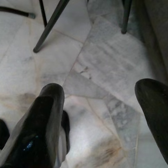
The vector from the spot at x=23, y=39 to the marble floor at x=86, y=70 has a length of 32.5 centimetres.
Judging by eye, the marble floor at x=86, y=70 is 64.3 centimetres from the camera.
Taking depth into account, the spot at x=128, y=36 and the spot at x=78, y=68 are 27.9 centimetres apart.
A straight line from the spot at x=57, y=56 to the spot at x=90, y=65 would be 15.5 centimetres long.
The z-distance from the camera to the spot at x=23, y=39 is 64.5 centimetres.
The spot at x=85, y=12 lies at roughly 66.5 centimetres from the camera.
